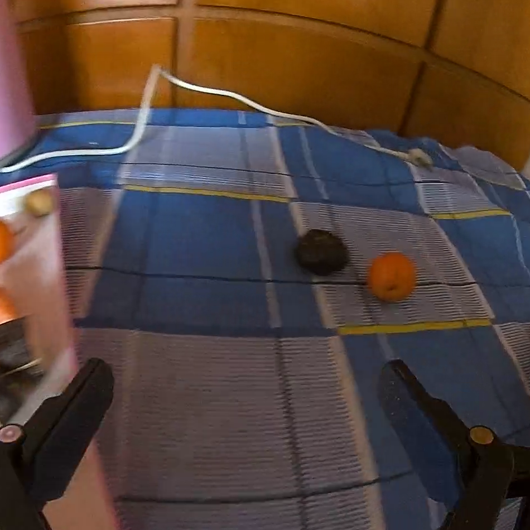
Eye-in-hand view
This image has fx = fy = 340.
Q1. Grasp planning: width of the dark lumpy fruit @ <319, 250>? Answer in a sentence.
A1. It's about 4.2 cm across.

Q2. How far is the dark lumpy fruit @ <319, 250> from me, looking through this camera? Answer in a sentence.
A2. It's about 26.4 cm away.

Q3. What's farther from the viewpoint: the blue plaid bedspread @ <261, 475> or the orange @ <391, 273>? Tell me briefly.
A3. Probably the orange.

